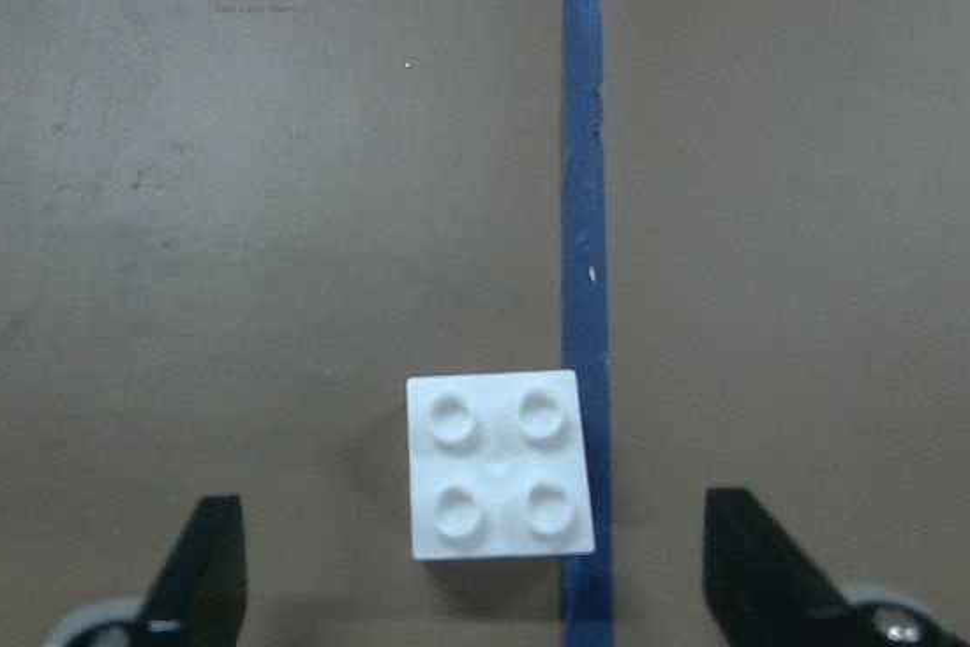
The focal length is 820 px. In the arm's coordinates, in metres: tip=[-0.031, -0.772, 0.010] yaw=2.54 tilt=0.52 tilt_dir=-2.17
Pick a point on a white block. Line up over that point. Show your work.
White block: at (498, 453)
Where the gripper would land: (469, 519)
Offset right in the picture ~ 0.005 m
Offset up in the picture ~ 0.010 m
Picture right, in the arm's axes = (cos(yaw), sin(yaw)) = (cos(2.54), sin(2.54)) = (-0.824, 0.566)
Picture up, in the arm's axes = (-sin(yaw), cos(yaw)) = (-0.566, -0.824)
Move = offset right * picture right + offset up * picture up = 0.005 * (-0.824, 0.566) + 0.010 * (-0.566, -0.824) = (-0.010, -0.005) m
New position = tip + move = (-0.031, -0.772) + (-0.010, -0.005) = (-0.041, -0.777) m
Distance to move = sqrt((-0.010)**2 + (-0.005)**2) = 0.011 m
Already lined up (within 0.02 m)? 0.011 < 0.02, so yes
